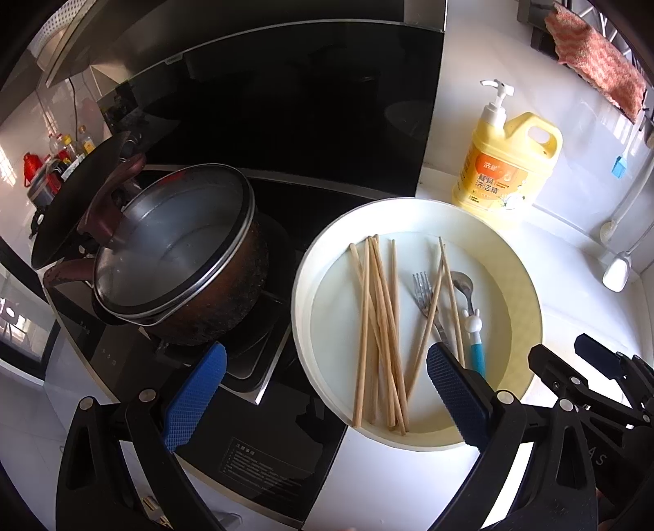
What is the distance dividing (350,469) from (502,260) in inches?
12.42

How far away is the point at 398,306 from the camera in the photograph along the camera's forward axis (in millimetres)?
284

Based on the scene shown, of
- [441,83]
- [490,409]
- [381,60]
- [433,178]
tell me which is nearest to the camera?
[490,409]

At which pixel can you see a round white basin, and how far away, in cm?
(303,286), 25.8 cm

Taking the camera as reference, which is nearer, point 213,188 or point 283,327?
point 213,188

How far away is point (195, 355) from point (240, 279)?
113 millimetres

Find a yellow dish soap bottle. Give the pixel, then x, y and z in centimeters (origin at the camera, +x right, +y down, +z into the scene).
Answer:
(507, 163), at (24.8, -15.0, 25.5)

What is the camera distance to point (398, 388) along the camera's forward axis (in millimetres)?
232

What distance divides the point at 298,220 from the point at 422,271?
206mm

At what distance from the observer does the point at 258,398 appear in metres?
0.259

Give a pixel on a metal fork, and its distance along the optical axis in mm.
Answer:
(423,292), 288 mm

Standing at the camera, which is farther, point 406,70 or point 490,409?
point 406,70

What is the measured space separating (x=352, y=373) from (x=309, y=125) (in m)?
0.351

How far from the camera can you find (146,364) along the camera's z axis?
0.279m

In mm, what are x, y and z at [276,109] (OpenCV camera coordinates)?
(-80, -259, 331)

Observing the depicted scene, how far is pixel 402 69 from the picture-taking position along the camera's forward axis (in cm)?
22.1

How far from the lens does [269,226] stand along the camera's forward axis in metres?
0.329

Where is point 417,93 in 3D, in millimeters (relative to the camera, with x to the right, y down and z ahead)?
(114, -228, 242)

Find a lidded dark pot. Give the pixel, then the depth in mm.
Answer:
(180, 253), 303 mm

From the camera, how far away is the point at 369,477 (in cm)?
20.5

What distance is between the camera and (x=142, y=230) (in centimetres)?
25.9
